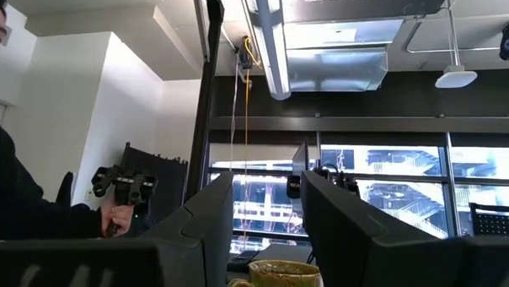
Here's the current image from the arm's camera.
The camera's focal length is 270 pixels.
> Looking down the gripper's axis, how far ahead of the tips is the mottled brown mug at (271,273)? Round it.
7in.
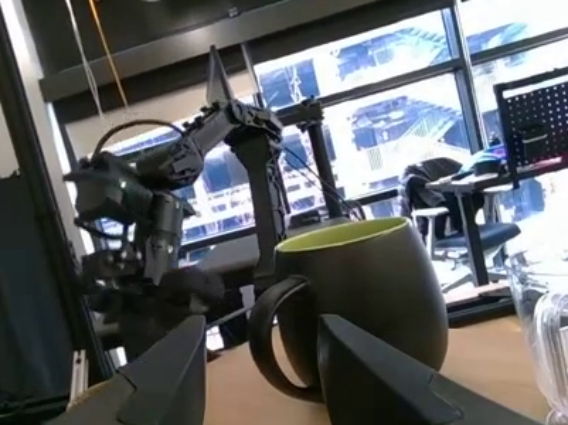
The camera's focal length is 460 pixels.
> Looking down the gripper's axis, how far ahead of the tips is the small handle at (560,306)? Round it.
2in.
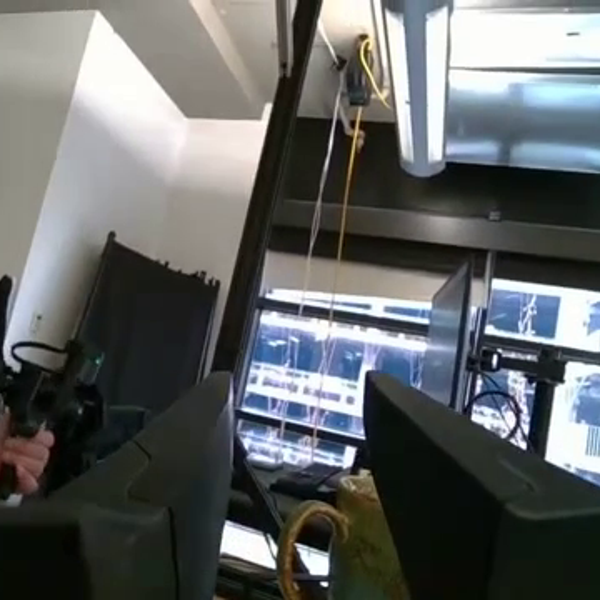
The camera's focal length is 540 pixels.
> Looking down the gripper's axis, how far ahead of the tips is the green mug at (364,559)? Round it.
6in.
